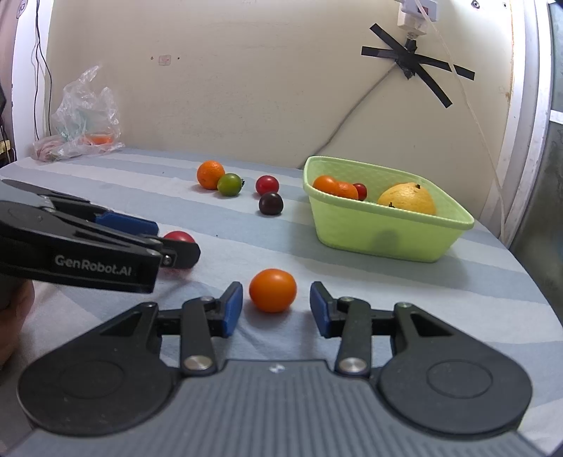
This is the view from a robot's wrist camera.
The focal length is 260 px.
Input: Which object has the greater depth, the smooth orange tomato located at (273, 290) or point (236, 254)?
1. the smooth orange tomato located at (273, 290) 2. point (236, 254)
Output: 2
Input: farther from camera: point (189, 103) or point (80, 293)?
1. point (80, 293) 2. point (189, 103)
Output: 2
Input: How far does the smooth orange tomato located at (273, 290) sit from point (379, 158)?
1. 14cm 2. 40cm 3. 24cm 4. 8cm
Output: 2
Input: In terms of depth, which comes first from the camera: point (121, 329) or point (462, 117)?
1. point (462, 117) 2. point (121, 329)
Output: 2
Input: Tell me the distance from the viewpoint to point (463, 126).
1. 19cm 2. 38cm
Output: 2
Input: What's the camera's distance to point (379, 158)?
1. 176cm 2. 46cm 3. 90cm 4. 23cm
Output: 2
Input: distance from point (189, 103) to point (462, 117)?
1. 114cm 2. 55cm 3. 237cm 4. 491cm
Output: 2
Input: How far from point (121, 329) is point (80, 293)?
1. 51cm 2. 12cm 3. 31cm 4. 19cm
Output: 2
